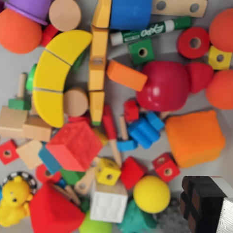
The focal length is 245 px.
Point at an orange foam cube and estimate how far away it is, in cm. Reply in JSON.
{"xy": [194, 137], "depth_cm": 39.5}
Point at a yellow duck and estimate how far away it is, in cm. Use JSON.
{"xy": [14, 201], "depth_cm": 44.1}
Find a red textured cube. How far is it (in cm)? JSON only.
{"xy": [74, 144], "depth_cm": 35.6}
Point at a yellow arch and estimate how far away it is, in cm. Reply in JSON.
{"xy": [55, 72], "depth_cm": 33.1}
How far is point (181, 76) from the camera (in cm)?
33.8
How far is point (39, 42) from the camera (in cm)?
34.2
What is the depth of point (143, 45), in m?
0.36
